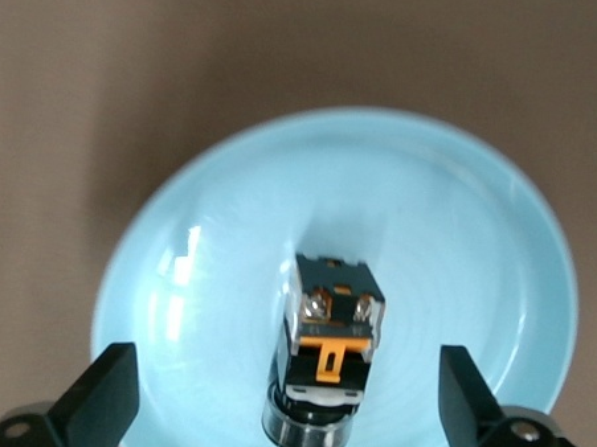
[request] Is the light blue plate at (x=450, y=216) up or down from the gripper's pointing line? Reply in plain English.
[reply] In gripper coordinates, the vertical direction toward the light blue plate at (x=450, y=216) is up.
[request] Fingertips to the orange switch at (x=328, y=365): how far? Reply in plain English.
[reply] From the end effector fingertips to the orange switch at (x=328, y=365) it is 1.5 centimeters.
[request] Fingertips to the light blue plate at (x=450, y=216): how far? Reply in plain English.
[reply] From the end effector fingertips to the light blue plate at (x=450, y=216) it is 8.2 centimeters.
